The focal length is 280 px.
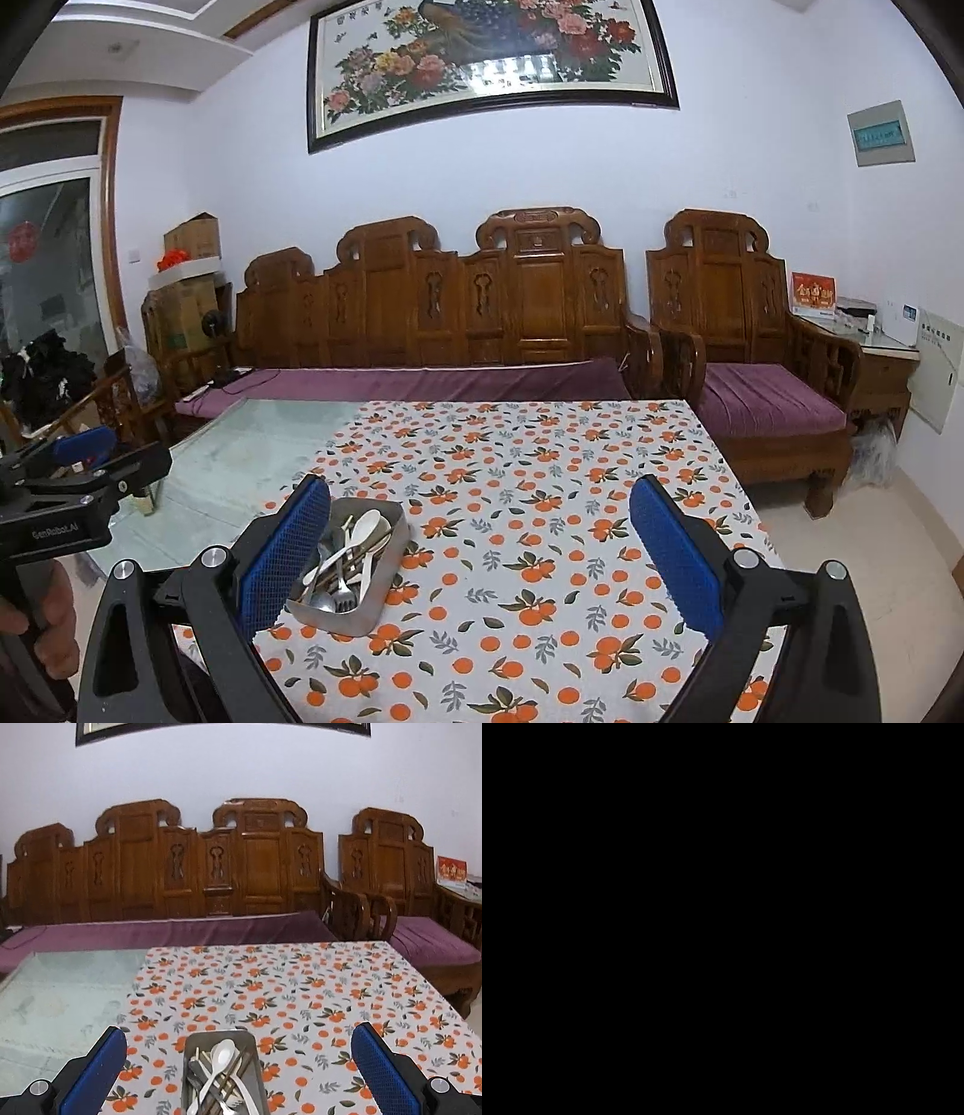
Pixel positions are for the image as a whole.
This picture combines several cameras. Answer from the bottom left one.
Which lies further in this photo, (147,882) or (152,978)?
(147,882)

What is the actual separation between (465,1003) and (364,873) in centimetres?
95.9

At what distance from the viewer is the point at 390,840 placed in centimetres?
152.1

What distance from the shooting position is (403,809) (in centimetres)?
149.9

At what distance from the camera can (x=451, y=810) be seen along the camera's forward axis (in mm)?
1471

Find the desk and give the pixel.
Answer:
[67,1003]

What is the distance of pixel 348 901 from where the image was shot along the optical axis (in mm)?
1152

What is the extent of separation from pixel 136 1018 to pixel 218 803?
128.2cm

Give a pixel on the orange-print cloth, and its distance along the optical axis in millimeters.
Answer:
[331,994], 657 millimeters

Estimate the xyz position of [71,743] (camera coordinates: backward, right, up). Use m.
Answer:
(-1.311, -1.078, 1.173)

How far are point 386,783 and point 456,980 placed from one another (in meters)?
1.221

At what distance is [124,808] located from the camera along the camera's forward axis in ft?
4.779

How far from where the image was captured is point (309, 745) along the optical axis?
139.2cm

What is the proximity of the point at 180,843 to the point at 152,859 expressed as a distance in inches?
6.95

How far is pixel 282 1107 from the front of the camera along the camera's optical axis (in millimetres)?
367

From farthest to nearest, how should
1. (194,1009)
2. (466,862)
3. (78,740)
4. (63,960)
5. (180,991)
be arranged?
(466,862), (78,740), (63,960), (180,991), (194,1009)

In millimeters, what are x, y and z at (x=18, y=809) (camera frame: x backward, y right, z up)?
(-1412, -1550, 824)

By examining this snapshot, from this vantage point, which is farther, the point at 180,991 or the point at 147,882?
the point at 147,882

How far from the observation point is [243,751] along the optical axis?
1405mm
